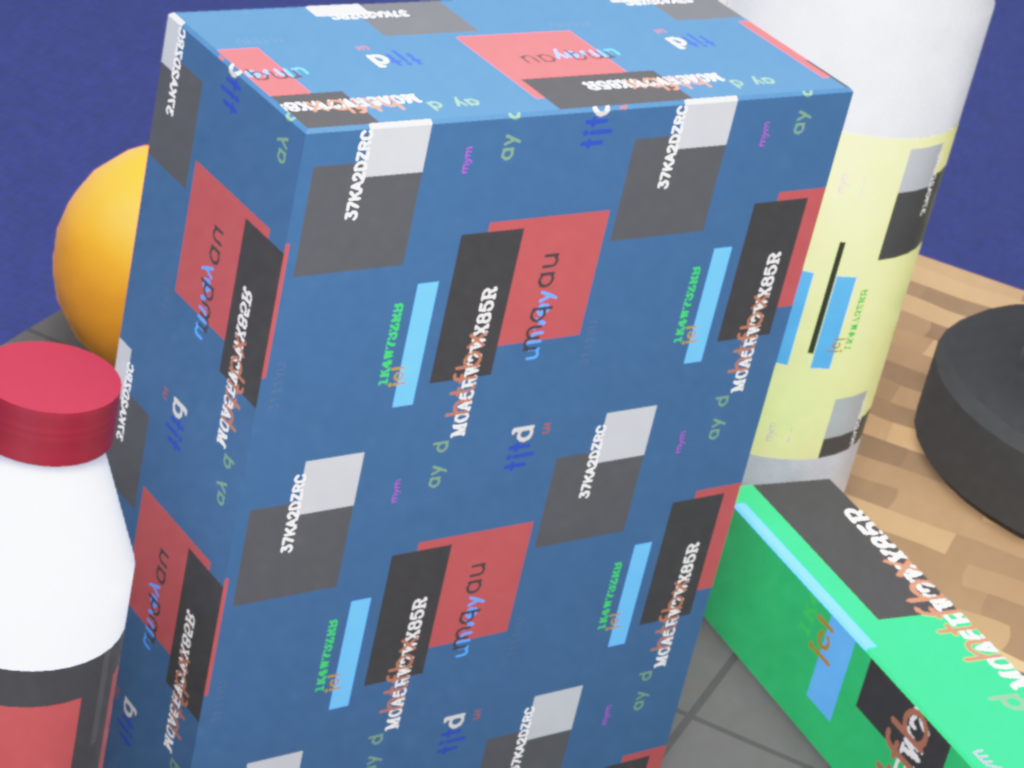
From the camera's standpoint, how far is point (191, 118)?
0.575 m

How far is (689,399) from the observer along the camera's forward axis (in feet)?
2.120

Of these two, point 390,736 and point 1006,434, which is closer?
point 390,736

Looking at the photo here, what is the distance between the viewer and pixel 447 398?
59.8cm

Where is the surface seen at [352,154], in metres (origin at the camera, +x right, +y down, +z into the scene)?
(-0.033, -0.048, 0.546)

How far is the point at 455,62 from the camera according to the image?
585 mm

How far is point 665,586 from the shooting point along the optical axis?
67.9 centimetres

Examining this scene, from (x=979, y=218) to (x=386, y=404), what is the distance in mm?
2506

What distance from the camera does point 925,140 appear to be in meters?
0.769

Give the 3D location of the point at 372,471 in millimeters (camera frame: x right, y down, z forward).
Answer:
(-32, 20, 597)

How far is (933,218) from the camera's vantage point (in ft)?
9.821

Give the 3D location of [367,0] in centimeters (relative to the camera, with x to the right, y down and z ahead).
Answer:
(-17.8, -47.2, 323.2)

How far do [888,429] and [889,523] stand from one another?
6.7 cm

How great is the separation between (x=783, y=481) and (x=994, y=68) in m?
2.763

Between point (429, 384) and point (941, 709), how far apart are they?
19.6 centimetres

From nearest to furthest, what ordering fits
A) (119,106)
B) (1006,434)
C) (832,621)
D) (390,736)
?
(390,736), (832,621), (1006,434), (119,106)

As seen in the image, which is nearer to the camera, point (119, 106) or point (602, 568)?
point (602, 568)

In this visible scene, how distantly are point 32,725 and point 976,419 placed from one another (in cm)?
41.8

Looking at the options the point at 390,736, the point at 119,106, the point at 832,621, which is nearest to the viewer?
the point at 390,736

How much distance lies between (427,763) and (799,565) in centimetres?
14.8

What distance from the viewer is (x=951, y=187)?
3087 millimetres

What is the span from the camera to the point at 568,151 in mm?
580

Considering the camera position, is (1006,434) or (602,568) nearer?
(602,568)
